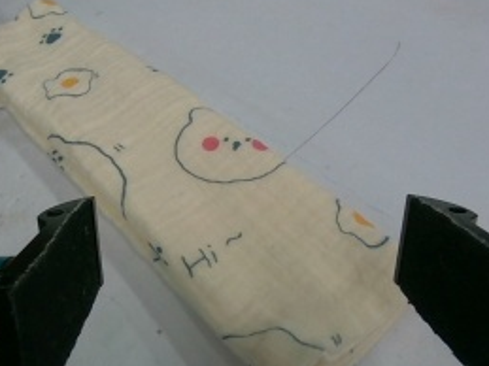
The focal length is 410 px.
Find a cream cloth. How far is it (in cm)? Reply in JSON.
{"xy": [274, 257], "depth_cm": 15.3}
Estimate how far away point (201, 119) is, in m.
0.193
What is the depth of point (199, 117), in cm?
19.4
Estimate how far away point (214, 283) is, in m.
0.147
